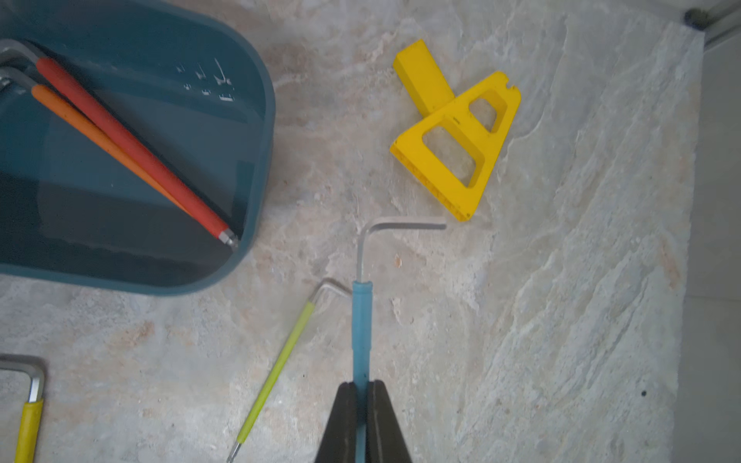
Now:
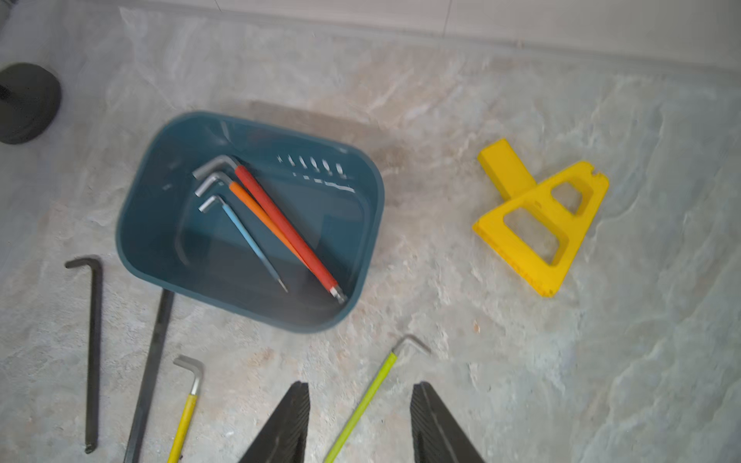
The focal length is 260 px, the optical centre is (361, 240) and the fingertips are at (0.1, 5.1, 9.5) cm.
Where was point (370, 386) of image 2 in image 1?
[287, 342]
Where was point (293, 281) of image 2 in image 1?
[169, 231]
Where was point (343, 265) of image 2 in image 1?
[236, 204]
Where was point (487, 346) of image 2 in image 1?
[409, 278]
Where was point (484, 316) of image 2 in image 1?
[405, 248]
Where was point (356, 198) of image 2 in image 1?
[241, 112]
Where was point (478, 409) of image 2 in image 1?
[402, 342]
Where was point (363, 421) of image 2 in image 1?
[281, 381]
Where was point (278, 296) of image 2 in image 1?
[148, 253]
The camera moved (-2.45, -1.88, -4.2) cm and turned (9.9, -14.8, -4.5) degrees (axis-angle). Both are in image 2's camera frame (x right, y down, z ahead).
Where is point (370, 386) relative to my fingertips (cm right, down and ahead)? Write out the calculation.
In image 1: (287, 342)
Lens distortion: small
Corrected for the turn = (287, 342) rotated by (-9.9, 14.8, 4.5) degrees = (343, 388)
Parallax in x = 343 - 370 = -27 px
Pixels from centre = 343 - 361 = -18 px
Depth = (focal length × move right - pixels from centre × move ahead) / parallax = (260 × (-2.45) - (-18) × (-4.2)) / (-27) = (-637 - 75.6) / (-27) = -712.6 / (-27) = 26.4 cm
Right of the camera ≈ 1.0 cm
Down from the camera ≈ 13.7 cm
From the fingertips = (right, down, depth) - fingertips = (1.0, 13.7, 26.4) - (0.1, 5.1, 9.5) = (0.9, 8.6, 16.9) cm
Would closing now pinch that exact spot? no
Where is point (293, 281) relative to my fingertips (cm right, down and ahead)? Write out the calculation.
In image 1: (169, 231)
Lens distortion: small
Corrected for the turn = (169, 231) rotated by (-9.9, 14.8, 4.5) degrees = (257, 264)
Parallax in x = 257 - 293 = -36 px
Pixels from centre = 257 - 361 = -104 px
Depth = (focal length × move right - pixels from centre × move ahead) / parallax = (260 × (-2.45) - (-104) × (-4.2)) / (-36) = (-637 - 436.8) / (-36) = -1073.8 / (-36) = 29.8 cm
Right of the camera ≈ -7.8 cm
Down from the camera ≈ 4.3 cm
From the fingertips = (right, down, depth) - fingertips = (-7.8, 4.3, 29.8) - (0.1, 5.1, 9.5) = (-7.9, -0.8, 20.3) cm
Would closing now pinch that exact spot? no
